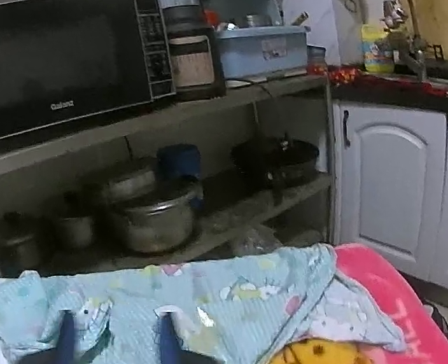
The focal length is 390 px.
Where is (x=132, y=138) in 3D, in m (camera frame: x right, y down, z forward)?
(-0.293, -0.143, 1.238)

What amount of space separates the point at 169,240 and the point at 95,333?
53.1cm

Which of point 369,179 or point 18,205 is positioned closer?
point 18,205

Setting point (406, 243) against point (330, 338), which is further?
point (406, 243)

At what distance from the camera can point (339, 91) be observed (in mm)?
1320

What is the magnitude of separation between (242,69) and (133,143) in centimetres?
42.5

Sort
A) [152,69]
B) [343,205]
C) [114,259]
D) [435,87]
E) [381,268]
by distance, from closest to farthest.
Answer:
[381,268]
[152,69]
[114,259]
[435,87]
[343,205]

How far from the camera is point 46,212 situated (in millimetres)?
1028

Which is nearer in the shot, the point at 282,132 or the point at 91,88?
the point at 91,88

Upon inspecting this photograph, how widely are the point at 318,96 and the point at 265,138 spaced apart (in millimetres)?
276

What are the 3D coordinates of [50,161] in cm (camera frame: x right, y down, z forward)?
(-49.6, -6.5, 104.9)

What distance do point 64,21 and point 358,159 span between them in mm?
1063

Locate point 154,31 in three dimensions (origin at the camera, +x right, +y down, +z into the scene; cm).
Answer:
(-13.7, -33.9, 82.5)

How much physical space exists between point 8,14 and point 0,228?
0.58 metres

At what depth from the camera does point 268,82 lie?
1176 millimetres

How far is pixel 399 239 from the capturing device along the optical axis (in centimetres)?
132.0

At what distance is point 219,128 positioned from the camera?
1496mm

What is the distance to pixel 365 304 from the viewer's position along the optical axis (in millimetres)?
492

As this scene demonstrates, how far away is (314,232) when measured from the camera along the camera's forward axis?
4.888 feet

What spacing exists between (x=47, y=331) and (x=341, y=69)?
1.27 meters

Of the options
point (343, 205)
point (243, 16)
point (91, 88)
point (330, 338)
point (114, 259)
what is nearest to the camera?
point (330, 338)

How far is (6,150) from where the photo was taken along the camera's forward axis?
646 millimetres

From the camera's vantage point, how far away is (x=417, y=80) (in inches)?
48.74
